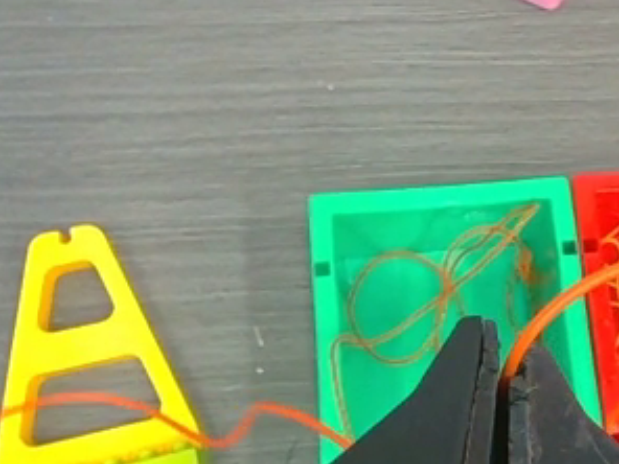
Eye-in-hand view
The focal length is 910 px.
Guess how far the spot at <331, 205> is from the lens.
Depth: 41.3 centimetres.

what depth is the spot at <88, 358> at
Approximately 47.2 centimetres.

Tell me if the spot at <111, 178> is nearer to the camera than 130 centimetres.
Yes.

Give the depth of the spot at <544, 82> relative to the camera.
Roughly 50.8 centimetres from the viewpoint.

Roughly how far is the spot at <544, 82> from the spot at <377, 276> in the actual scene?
About 15.0 centimetres apart.

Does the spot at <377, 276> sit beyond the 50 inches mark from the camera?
No.

